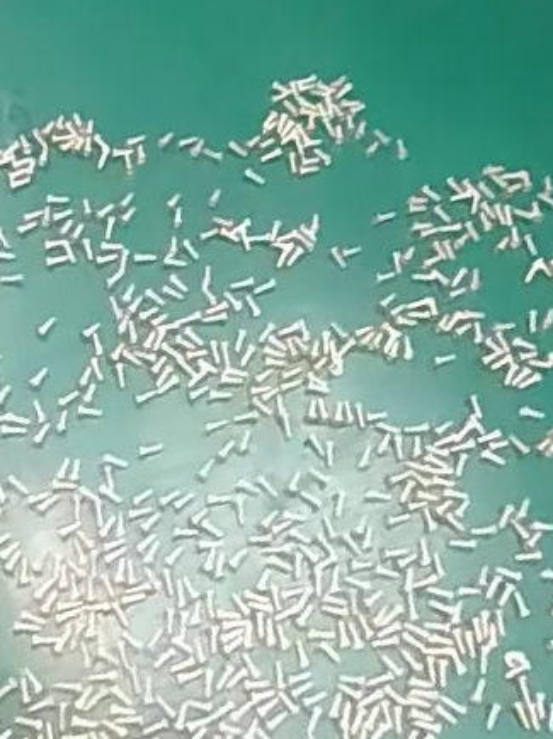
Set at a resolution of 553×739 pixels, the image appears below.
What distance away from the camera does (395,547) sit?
0.606 ft

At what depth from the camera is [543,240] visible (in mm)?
212

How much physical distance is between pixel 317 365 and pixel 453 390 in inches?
0.99

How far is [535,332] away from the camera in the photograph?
0.20 m

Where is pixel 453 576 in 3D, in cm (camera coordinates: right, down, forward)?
(3.0, 3.5, 18.4)

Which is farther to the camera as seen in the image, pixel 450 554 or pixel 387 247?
pixel 387 247

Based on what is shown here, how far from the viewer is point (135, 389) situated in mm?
189

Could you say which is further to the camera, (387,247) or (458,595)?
(387,247)

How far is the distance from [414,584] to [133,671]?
4.9cm

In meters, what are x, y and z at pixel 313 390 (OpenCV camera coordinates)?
(0.007, 0.004, 0.194)

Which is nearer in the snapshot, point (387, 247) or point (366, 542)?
point (366, 542)

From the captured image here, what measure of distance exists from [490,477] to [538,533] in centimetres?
1.2

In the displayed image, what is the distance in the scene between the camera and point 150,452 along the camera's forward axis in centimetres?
18.5

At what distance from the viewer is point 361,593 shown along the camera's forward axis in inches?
7.12

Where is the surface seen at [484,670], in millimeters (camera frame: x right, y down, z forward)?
(33, 49, 179)

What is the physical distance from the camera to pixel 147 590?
0.18 metres

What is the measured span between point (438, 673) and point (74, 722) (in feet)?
0.19

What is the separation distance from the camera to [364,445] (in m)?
0.19

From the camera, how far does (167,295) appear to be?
0.20m

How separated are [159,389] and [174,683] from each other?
0.166 feet
